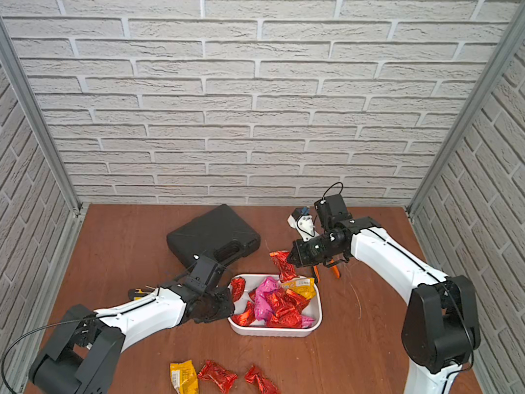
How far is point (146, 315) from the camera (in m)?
0.560
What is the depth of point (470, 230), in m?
0.983
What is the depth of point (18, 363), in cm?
93.2
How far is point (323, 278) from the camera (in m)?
1.052
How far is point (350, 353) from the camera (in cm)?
91.6
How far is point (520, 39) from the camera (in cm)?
81.7
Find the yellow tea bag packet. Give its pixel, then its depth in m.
(184, 377), 0.812 m
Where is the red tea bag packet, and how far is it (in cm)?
(224, 380), 83.1 cm
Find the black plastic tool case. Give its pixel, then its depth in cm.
(210, 232), 110.4 cm
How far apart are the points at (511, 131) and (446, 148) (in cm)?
21.1
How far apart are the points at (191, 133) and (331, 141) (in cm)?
42.3
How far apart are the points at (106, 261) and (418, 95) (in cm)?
101.0
